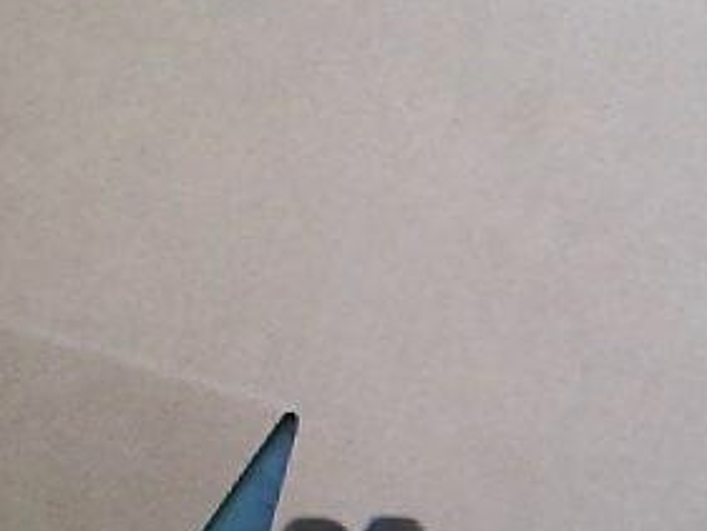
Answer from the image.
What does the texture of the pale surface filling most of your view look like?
It looks mostly plain, with a fine, faintly speckled grain.
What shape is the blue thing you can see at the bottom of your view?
It is a narrow wedge that tapers upward to a dark, blunt point.
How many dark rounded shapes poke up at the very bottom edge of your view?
Two dark rounded shapes.
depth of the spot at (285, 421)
25.9 cm
